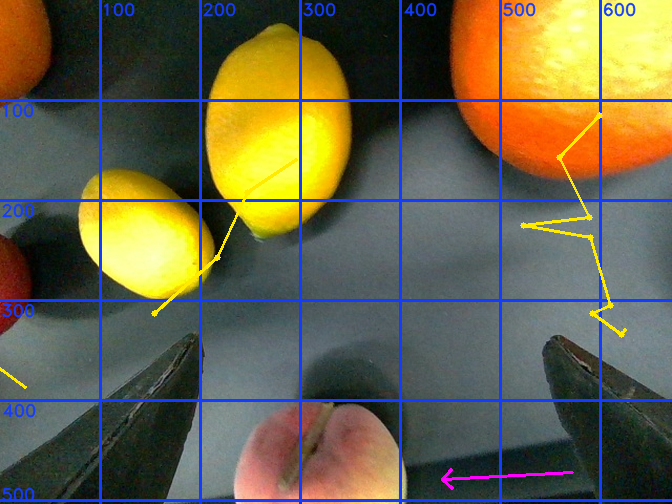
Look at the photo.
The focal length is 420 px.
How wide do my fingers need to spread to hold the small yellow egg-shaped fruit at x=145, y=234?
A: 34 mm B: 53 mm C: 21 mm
B
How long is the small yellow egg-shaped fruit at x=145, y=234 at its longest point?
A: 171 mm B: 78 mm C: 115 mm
B
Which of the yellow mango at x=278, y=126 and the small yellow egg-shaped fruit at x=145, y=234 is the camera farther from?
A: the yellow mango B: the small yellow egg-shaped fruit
B
